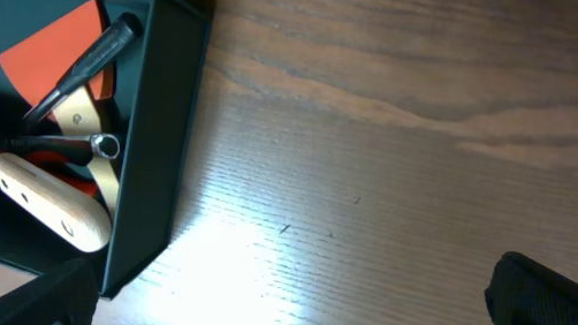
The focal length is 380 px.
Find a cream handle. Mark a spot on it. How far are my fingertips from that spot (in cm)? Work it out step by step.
Where the fingertips would meet: at (268, 290), depth ≈ 9.5 cm
Cream handle: at (63, 208), depth ≈ 21.6 cm
Ahead = object depth - fingertip depth = 21.6 - 9.5 = 12.1 cm
Right of the fingertips ≈ -11.9 cm
Down from the fingertips ≈ -0.3 cm
Distance = √(ahead² + right² + down²) = √(12.1² + (-11.9)² + (-0.3)²) = 17.0 cm
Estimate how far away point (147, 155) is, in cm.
23.0
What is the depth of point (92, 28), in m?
0.27
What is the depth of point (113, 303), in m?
0.32
